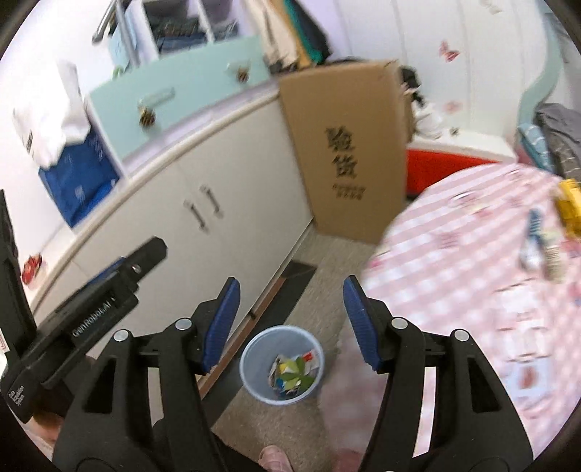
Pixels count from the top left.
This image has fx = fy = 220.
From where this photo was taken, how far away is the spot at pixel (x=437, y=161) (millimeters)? That's 935 mm.
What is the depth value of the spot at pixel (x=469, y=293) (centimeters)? 13.5 cm, roughly.
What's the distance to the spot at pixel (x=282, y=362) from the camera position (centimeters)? It's 68.1 cm away.
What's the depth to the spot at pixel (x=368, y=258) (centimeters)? The spot at pixel (x=368, y=258) sits about 101.6 cm away.
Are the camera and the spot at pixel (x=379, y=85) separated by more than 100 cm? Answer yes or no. No
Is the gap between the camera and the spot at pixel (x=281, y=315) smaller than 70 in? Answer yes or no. Yes
